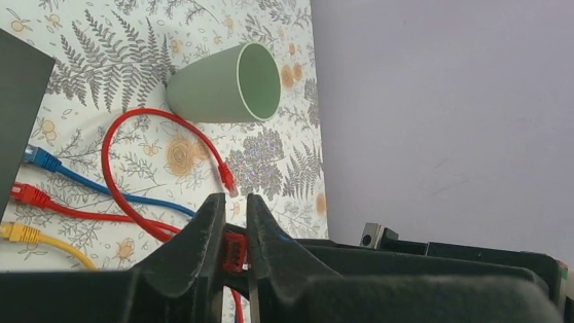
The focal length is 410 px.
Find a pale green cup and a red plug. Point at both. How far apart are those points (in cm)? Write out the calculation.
Pale green cup: pixel (231, 84), depth ~ 36.2 cm
Red plug: pixel (24, 192), depth ~ 28.9 cm
Gap in the image plane ~ 17.4 cm
Depth gap = 36.2 - 28.9 = 7.3 cm
Distance = sqrt(gap in the image plane**2 + depth gap**2) = sqrt(17.4**2 + 7.3**2) = 18.9 cm
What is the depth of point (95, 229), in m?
0.353
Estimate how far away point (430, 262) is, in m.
0.150
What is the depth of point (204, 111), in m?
0.405
